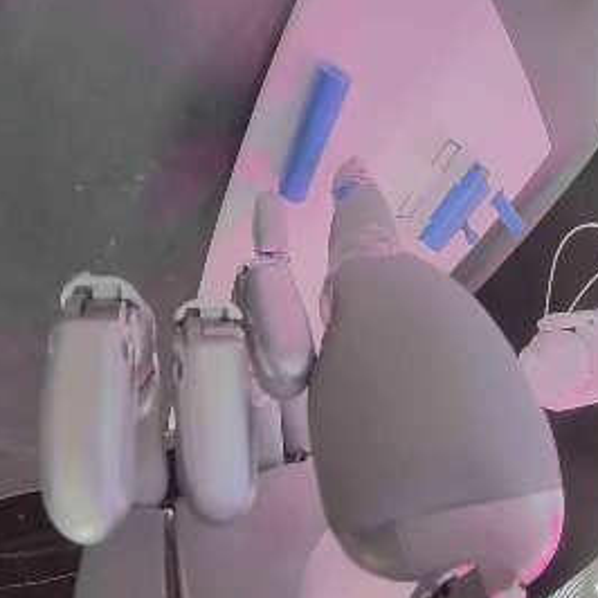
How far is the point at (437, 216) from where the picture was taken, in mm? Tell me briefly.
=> 207 millimetres, roughly.
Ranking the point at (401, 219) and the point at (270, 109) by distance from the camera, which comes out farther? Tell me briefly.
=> I think the point at (401, 219).
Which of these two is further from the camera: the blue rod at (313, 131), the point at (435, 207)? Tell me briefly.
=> I'd go with the point at (435, 207).
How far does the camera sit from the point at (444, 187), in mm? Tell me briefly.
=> Roughly 192 millimetres from the viewpoint.
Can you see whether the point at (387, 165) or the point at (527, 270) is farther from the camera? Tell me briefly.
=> The point at (527, 270) is farther.
